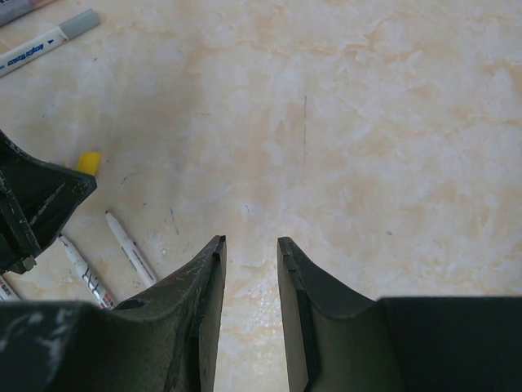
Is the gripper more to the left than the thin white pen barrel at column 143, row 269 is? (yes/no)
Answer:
no
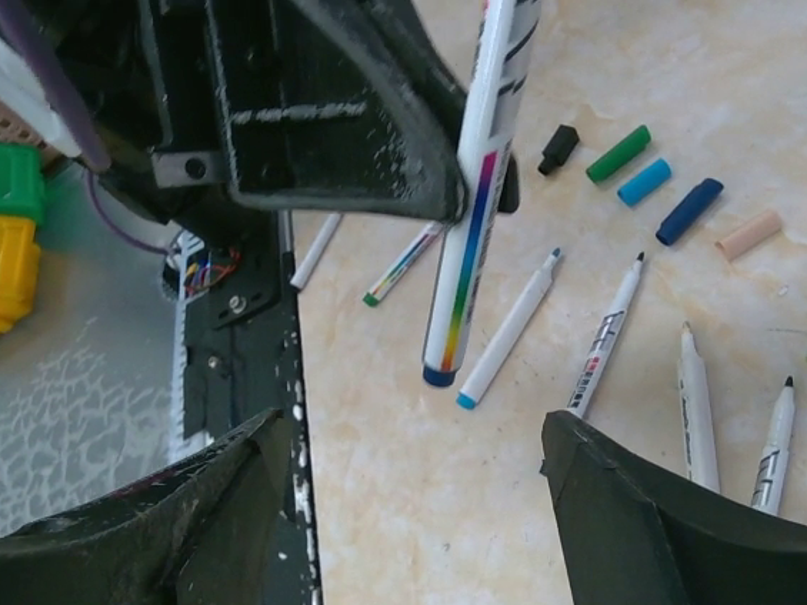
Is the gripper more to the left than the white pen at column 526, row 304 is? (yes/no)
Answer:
yes
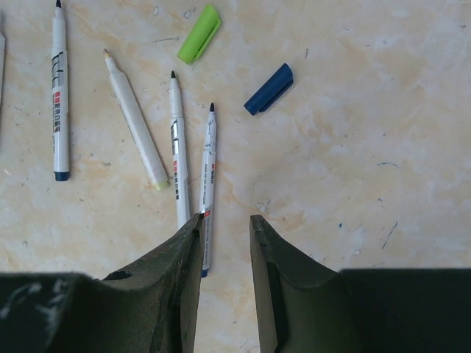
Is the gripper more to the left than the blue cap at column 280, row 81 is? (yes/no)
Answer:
yes
